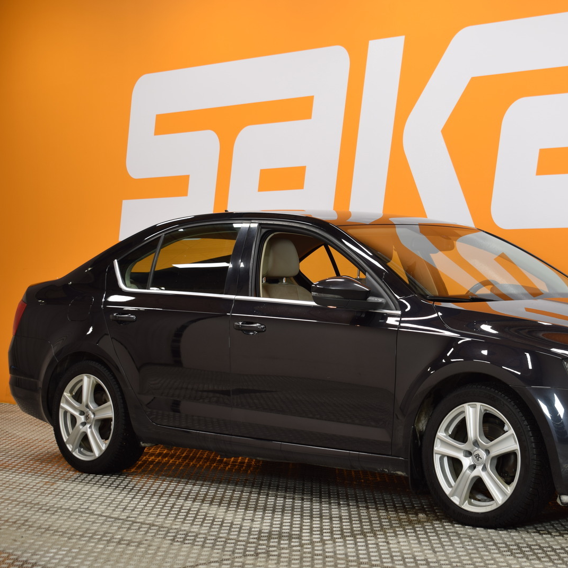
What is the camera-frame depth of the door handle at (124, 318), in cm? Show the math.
Edges: (110, 317), (136, 318)
True span across the view: about 14.1 cm
Apparent span = sqrt((136 - 110)^2 + (318 - 317)^2) = 26 px
Focal length: about 1430 px
Depth = focal length * true span / apparent span = 1430 * 14.1 / 26 = 775.5 cm
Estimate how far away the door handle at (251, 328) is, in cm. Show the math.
Edges: (233, 326), (266, 329)
True span across the view: about 15.9 cm
Apparent span = sqrt((266 - 233)^2 + (329 - 326)^2) = 33 px
Depth = focal length * true span / apparent span = 1430 * 15.9 / 33 = 689.0 cm
